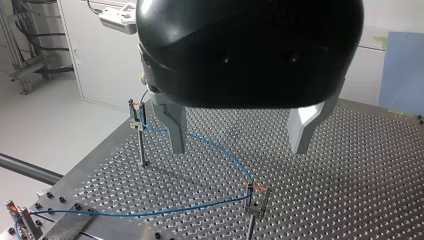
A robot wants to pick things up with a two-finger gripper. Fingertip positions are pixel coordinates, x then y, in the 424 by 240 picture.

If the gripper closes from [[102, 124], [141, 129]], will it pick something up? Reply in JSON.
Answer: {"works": false, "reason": "misses"}

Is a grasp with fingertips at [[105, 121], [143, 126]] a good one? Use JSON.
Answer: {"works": false, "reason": "misses"}

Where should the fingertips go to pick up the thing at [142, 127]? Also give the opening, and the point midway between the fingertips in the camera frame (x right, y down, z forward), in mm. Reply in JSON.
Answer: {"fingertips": [[128, 107], [148, 121]], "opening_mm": 70, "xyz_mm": [-154, -25, 615]}

